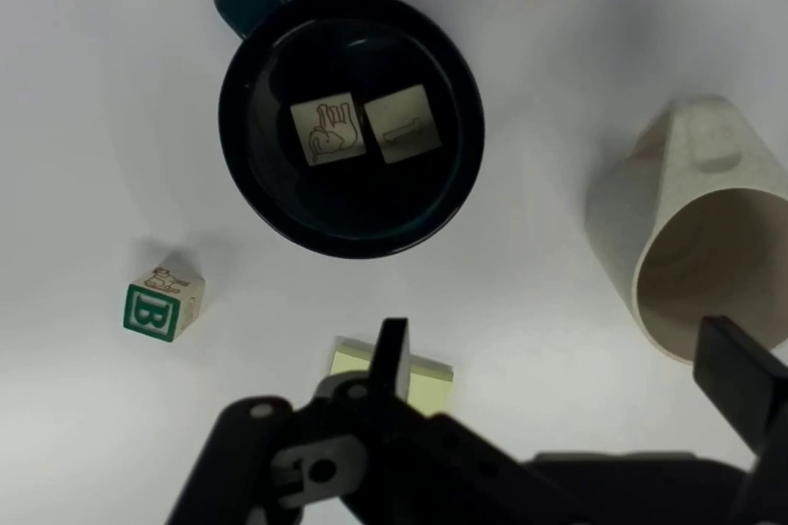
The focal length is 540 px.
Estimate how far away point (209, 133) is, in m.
0.31
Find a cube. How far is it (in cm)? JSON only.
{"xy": [166, 292], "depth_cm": 30.9}
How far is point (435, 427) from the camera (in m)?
0.10
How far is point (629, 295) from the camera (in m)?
0.22
